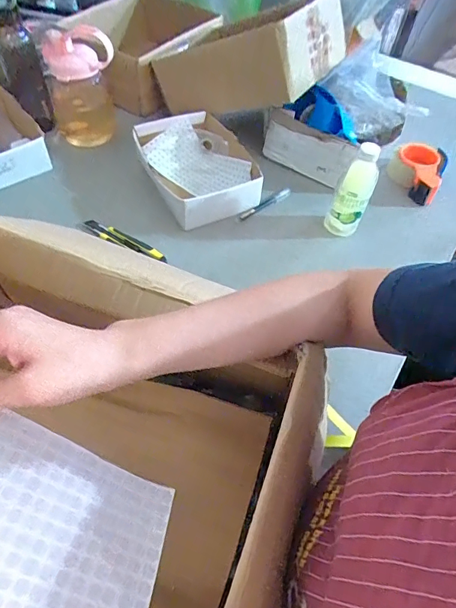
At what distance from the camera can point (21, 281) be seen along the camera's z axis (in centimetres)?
44.3

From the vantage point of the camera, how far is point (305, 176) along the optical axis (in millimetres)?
843

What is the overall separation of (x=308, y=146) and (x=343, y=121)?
12.6cm

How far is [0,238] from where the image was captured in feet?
1.40

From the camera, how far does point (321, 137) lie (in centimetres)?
77.1

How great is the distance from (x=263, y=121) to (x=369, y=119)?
8.39 inches

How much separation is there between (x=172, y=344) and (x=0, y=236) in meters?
0.23

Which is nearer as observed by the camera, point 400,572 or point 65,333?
point 400,572

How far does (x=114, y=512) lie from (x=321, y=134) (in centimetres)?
70.0

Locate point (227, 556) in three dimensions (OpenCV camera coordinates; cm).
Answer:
(-0.1, 23.0, 37.9)

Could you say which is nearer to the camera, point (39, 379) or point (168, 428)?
point (39, 379)

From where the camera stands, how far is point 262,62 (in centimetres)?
82.3

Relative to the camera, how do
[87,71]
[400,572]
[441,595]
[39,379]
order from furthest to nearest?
1. [87,71]
2. [39,379]
3. [400,572]
4. [441,595]

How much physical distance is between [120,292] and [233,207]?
0.38 metres

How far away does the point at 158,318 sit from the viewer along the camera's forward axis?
0.34 m

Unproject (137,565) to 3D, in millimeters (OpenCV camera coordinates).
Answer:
(-68, 196, 311)

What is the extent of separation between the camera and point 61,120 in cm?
86.1

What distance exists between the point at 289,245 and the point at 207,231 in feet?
0.48

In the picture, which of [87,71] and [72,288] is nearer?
[72,288]

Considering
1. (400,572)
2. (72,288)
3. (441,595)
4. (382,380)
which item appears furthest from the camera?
(382,380)

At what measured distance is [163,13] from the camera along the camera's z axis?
104.3 centimetres

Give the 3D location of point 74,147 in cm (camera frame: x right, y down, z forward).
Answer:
(-32.5, -33.0, 87.7)

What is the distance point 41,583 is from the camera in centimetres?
26.9
